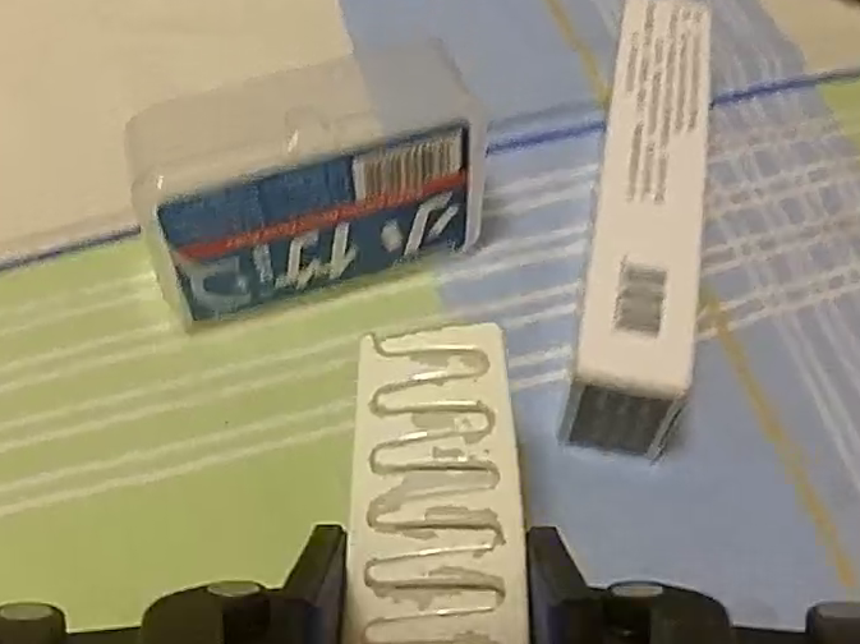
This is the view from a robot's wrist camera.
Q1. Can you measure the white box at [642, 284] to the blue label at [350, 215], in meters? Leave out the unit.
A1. 0.07

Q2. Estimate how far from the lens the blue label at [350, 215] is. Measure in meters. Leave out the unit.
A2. 0.23

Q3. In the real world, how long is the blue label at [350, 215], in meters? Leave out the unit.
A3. 0.07

